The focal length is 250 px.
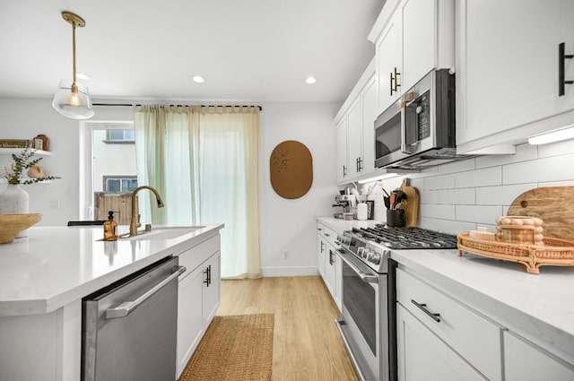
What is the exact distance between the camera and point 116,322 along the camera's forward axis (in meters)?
0.81

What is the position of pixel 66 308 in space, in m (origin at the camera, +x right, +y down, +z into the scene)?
(-0.57, 0.31, 0.66)

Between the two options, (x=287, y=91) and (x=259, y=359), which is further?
(x=287, y=91)

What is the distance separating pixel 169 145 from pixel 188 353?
2.87 m

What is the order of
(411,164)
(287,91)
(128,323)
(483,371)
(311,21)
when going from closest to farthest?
(483,371), (128,323), (411,164), (311,21), (287,91)

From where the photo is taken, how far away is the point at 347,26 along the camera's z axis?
221 cm

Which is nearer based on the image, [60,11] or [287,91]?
[60,11]

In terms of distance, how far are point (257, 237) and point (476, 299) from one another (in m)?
3.14

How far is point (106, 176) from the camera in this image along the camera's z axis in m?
3.88

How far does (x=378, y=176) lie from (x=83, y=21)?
286 centimetres

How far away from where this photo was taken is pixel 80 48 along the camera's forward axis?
249cm

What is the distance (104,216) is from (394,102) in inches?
169

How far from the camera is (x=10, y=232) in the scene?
1.27 m

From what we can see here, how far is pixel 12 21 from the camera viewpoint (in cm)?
212

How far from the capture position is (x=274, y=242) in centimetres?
380

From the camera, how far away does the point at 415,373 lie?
101cm

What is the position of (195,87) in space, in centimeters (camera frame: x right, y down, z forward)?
(-121, -137, 337)

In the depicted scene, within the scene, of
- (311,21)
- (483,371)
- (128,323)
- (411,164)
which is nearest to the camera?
(483,371)

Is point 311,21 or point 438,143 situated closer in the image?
point 438,143

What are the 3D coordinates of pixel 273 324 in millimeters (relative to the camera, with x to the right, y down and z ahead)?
(-127, 1226, 2307)

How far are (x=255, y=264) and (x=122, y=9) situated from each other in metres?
3.10

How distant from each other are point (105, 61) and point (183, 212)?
2003mm

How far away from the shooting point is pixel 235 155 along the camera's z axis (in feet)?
12.1
